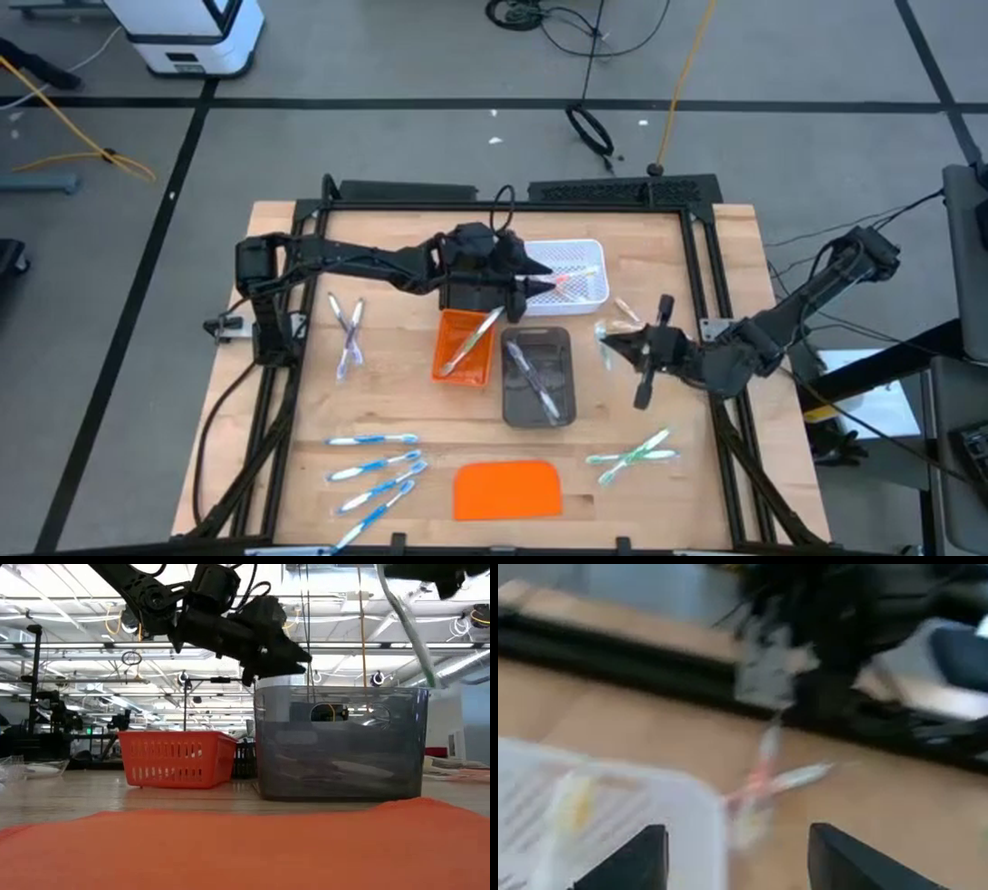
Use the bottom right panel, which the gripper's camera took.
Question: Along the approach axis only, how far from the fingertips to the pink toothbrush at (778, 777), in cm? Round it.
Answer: 28 cm

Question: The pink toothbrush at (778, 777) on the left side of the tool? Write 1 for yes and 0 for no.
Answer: 0

